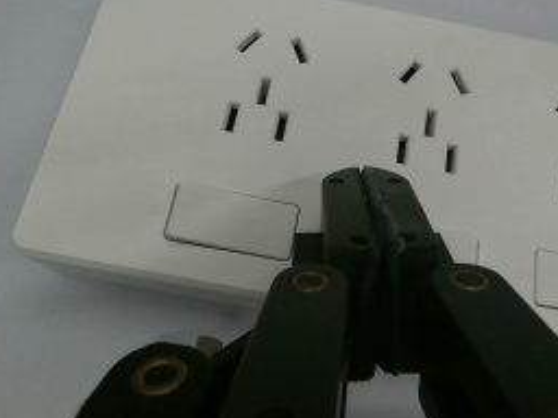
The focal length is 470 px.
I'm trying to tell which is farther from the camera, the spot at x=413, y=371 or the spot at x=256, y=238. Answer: the spot at x=256, y=238
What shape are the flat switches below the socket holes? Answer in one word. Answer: Rectangular
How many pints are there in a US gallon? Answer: There are 8 pints in a US gallon.
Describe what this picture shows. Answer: A black robotic gripper with its jaws together is held over a white panel of power sockets and switches on a pale surface.
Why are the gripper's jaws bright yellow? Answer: The gripper's jaws aren't yellow; they are black.
